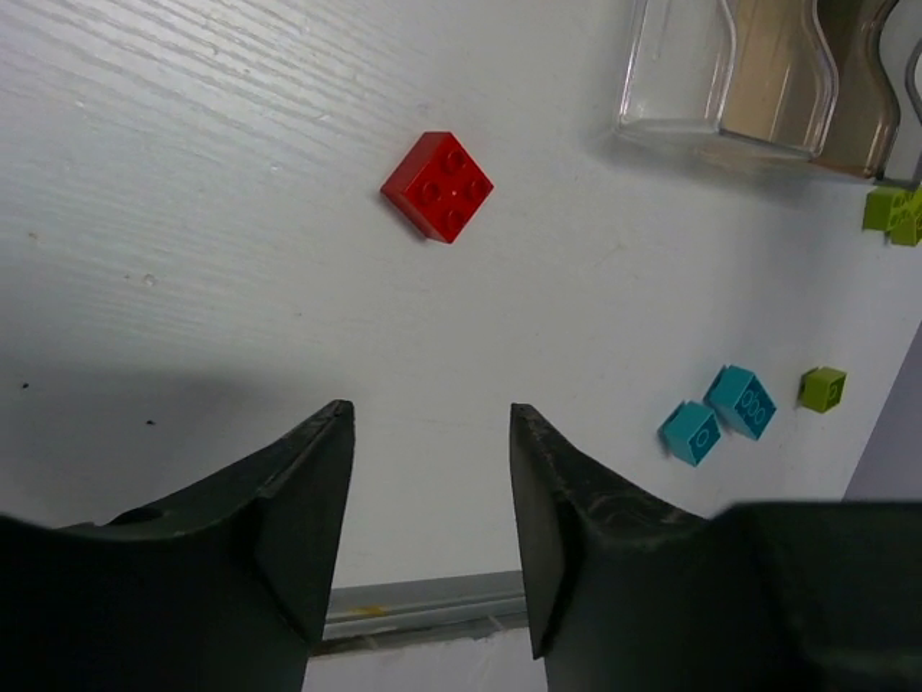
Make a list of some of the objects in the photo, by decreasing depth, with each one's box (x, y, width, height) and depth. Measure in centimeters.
green toy brick: [889, 213, 33, 34], 49.6 cm
green toy brick: [800, 366, 47, 48], 49.3 cm
green toy brick: [863, 187, 50, 45], 46.5 cm
blue toy brick: [706, 366, 70, 74], 40.6 cm
blue toy brick: [660, 402, 62, 65], 38.6 cm
clear plastic container: [815, 0, 85, 179], 32.4 cm
clear plastic container: [617, 0, 221, 159], 24.0 cm
red toy brick: [382, 133, 112, 111], 22.0 cm

